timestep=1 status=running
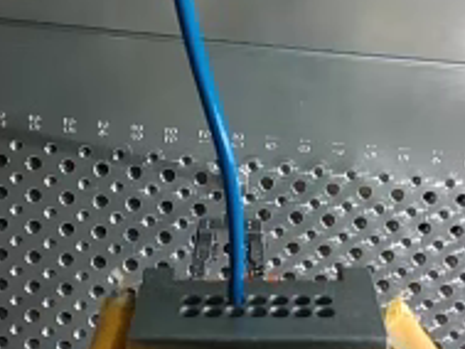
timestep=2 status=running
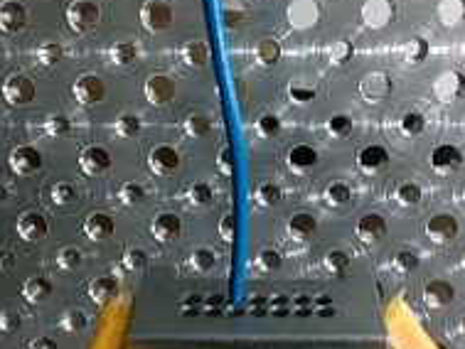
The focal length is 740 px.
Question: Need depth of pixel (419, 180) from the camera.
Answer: Maybe 8.3 in.

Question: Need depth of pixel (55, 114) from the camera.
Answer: Estimated at 8.4 in.

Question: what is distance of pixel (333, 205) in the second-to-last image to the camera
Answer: It's roughly 17.8 in from the lens.

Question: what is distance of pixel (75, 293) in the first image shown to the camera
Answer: About 18.3 in.

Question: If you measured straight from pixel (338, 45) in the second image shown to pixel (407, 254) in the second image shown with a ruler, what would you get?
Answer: Close to 2.5 in.

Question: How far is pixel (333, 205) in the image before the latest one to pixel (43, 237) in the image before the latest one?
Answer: It comes to 7.1 in.

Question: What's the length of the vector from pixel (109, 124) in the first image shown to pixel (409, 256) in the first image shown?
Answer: Roughly 7.9 in.

